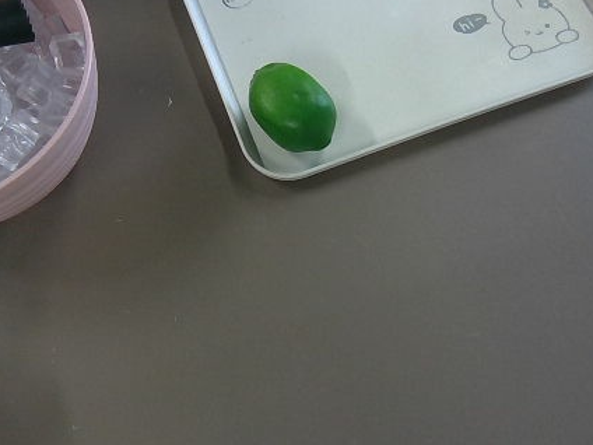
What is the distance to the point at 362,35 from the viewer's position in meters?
0.50

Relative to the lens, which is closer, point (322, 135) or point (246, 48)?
point (322, 135)

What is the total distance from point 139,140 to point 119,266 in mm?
95

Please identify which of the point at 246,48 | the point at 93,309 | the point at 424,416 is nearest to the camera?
the point at 424,416

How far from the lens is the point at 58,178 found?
40.8cm

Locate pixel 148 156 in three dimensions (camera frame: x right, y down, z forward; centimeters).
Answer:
(-10.6, -4.8, 46.9)

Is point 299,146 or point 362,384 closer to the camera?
point 362,384

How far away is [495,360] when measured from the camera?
0.41 meters

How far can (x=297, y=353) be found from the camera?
0.42 meters

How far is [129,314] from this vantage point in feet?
1.40

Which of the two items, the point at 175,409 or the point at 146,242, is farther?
the point at 146,242

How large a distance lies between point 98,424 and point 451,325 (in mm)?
231

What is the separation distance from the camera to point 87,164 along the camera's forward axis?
467 millimetres

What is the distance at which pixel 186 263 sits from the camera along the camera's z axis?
1.442 feet

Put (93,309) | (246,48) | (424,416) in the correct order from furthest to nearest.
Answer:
(246,48), (93,309), (424,416)

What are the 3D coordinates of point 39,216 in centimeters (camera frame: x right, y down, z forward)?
(-17.7, -0.4, 45.4)

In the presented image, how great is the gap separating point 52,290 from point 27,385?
6.2 cm

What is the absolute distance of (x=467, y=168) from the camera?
0.46m

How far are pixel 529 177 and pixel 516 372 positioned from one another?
5.47 inches

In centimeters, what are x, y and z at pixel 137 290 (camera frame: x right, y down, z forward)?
(-10.5, 4.5, 43.3)

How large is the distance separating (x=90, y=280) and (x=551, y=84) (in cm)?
35.6

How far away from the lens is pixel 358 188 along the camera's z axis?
458 millimetres

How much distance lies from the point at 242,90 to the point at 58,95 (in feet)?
0.44
